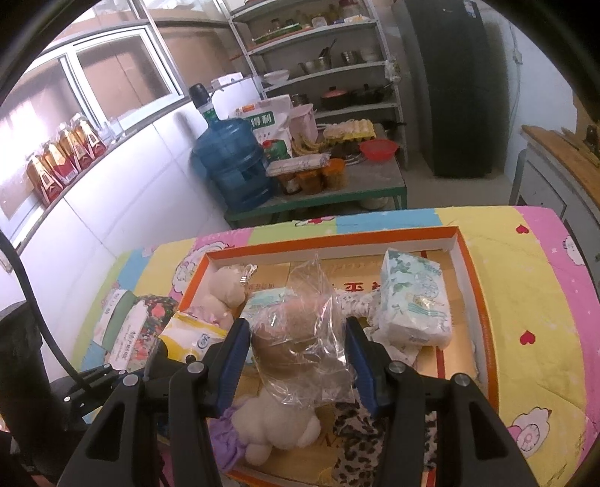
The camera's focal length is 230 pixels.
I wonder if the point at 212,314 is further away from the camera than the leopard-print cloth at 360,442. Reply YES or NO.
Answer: YES
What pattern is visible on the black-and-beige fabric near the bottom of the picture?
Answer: An animal print of dark spots
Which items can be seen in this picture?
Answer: Plush toys, wrapped packs, a clear plastic bag, pieces of fabric, a shallow box, a large blue water bottle, bowls and shelves are visible.
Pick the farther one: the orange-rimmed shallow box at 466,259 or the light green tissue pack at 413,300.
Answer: the orange-rimmed shallow box
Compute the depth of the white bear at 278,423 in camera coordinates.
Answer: approx. 11.9 centimeters
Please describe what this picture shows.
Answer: A black gripper is positioned over a shallow box of assorted soft and packaged items on a colorful table covering, with shelves of kitchenware in the background.
